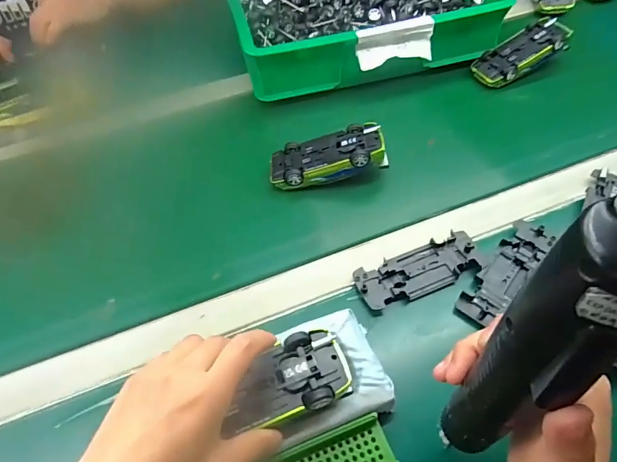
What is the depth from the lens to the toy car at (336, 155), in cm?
47.7
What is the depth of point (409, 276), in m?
0.392
